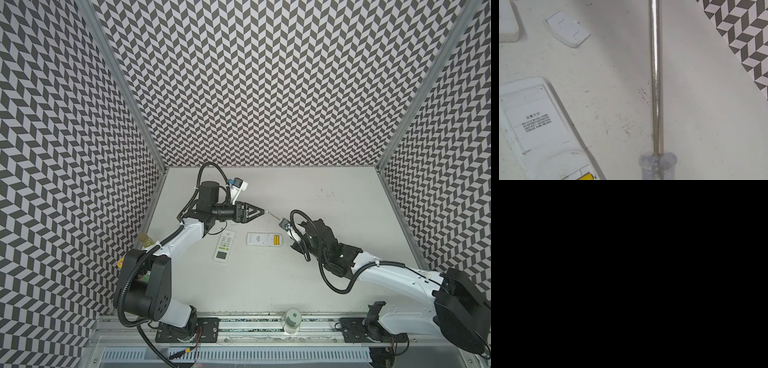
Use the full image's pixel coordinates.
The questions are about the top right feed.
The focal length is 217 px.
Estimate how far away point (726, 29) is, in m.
0.498
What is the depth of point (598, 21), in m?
0.333
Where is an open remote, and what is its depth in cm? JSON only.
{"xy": [536, 122], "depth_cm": 21.6}
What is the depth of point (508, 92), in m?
0.215
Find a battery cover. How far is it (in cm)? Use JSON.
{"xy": [567, 27], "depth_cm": 29.6}
